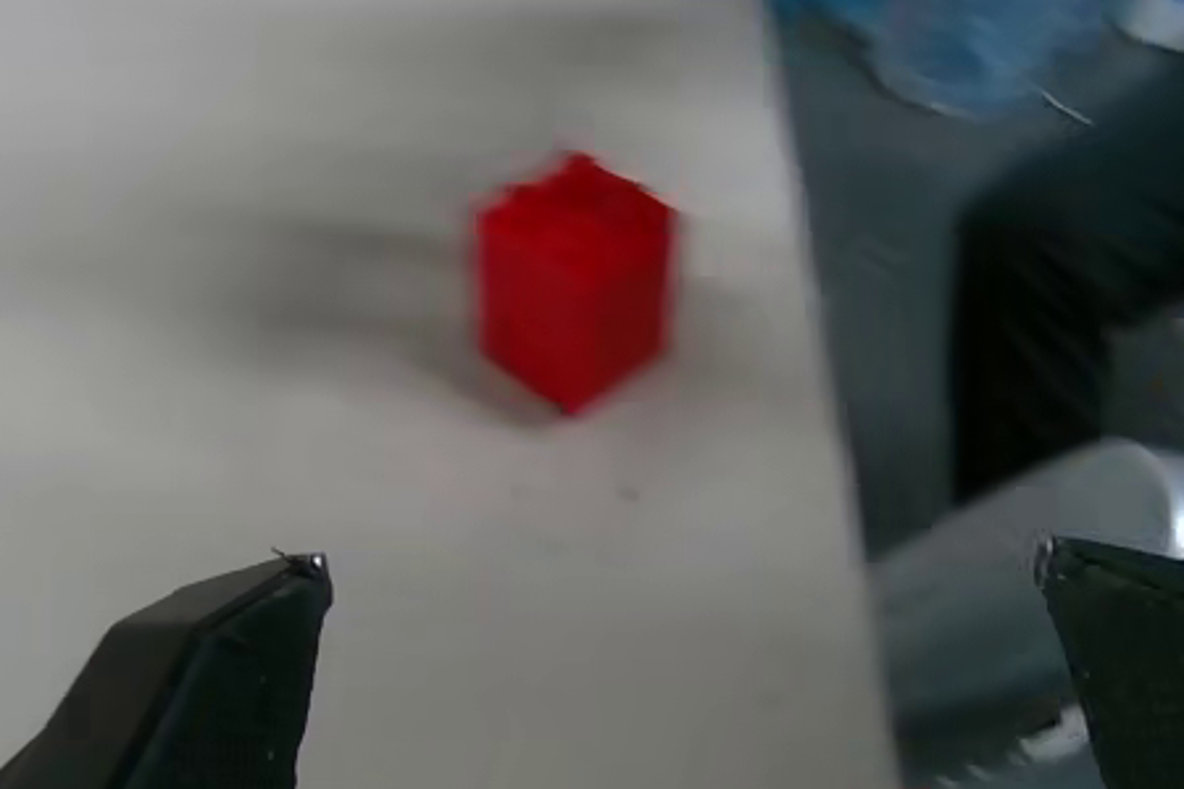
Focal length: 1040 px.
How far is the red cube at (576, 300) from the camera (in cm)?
21.0
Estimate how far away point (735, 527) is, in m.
0.206
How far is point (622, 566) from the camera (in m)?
0.199
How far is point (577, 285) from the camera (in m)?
0.192
